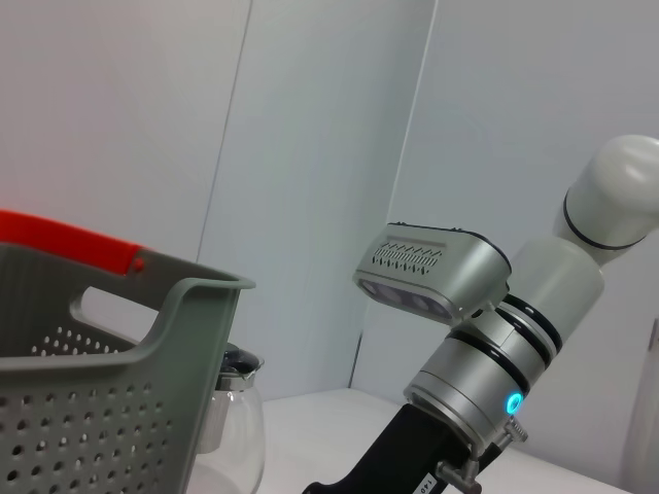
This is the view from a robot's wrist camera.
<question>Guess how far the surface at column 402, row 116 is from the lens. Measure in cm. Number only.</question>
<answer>100.6</answer>
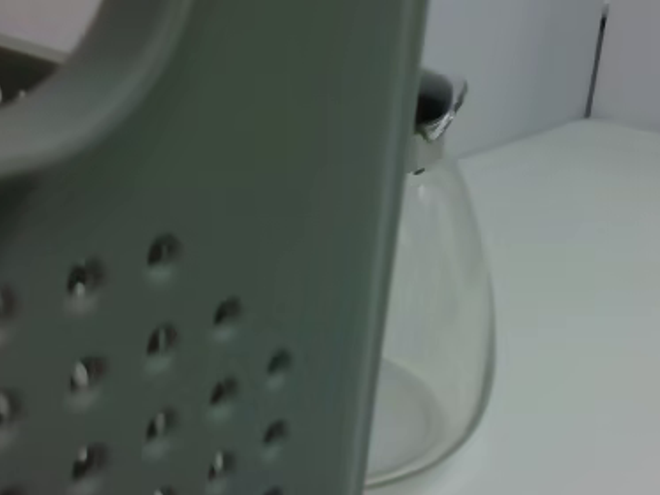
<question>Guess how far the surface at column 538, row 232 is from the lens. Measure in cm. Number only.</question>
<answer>56.0</answer>
